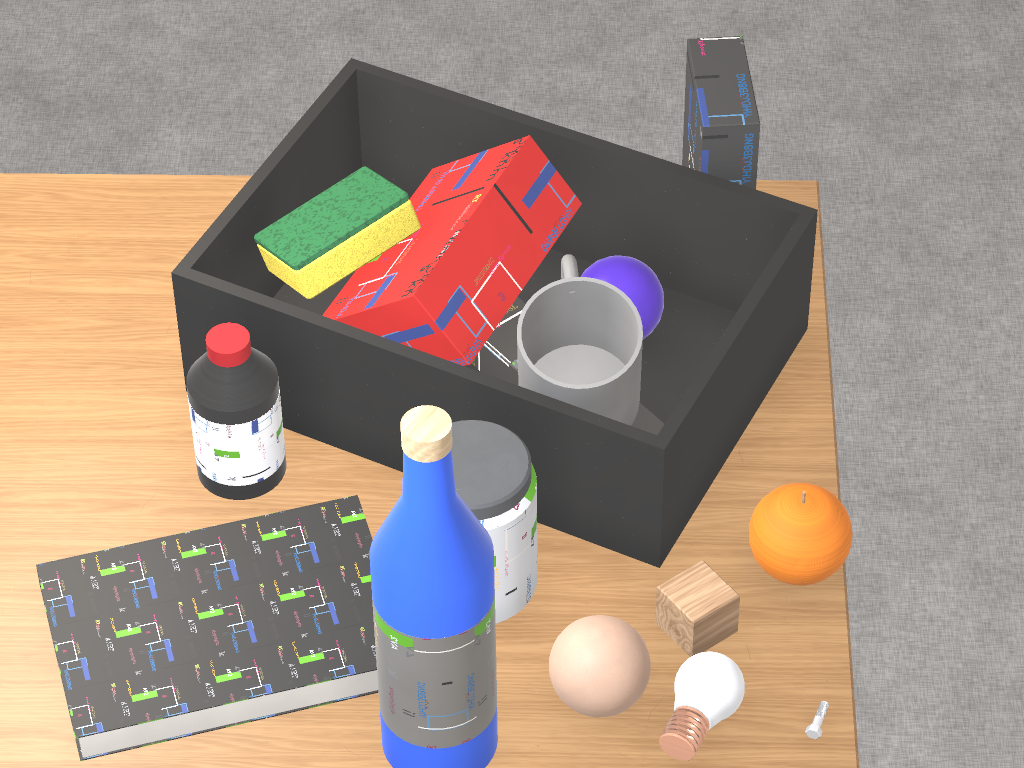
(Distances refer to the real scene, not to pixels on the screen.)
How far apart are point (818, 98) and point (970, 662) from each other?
831 millimetres

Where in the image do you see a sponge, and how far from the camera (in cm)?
(337, 232), 212.3 cm

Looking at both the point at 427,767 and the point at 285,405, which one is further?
the point at 285,405

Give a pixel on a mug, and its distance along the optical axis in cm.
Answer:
(582,345), 212.4 cm

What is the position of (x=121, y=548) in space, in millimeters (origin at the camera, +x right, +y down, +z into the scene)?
(-267, 112, 2051)

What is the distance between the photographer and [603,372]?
2.114m

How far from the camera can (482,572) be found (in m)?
1.817

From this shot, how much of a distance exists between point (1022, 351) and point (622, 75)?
24.02 inches

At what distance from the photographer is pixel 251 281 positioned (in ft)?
7.237

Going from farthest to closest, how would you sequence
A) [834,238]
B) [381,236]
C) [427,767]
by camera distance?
1. [834,238]
2. [381,236]
3. [427,767]

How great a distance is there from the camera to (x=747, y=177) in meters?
2.178

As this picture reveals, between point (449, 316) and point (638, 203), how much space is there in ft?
0.680

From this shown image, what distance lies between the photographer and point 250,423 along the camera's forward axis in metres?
2.062

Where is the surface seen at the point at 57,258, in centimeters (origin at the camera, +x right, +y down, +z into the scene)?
(-34.6, -9.6, 228.7)

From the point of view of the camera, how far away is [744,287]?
2215 millimetres

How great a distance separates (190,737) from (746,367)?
467 millimetres

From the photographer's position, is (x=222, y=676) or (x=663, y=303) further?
(x=663, y=303)

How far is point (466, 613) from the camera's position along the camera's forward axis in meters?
1.825

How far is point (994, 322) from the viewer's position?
318.9cm
